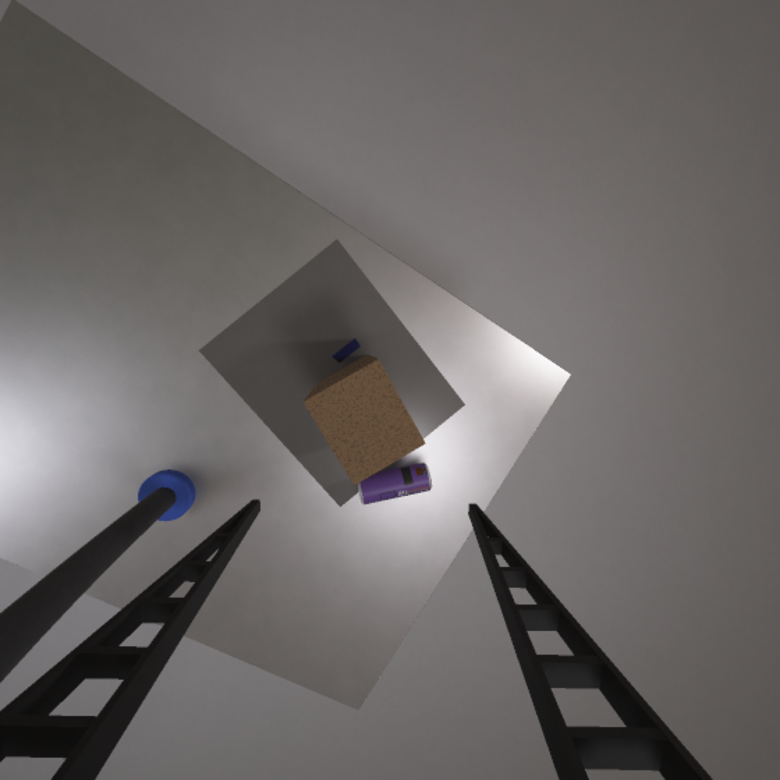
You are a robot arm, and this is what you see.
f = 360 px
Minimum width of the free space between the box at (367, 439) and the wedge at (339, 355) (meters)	0.011 meters
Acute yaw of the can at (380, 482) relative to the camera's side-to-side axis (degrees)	10°
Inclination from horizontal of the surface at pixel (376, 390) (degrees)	0°
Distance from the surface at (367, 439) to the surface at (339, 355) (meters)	0.218 meters
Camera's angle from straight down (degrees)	9°
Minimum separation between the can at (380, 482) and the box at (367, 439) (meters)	0.067 meters
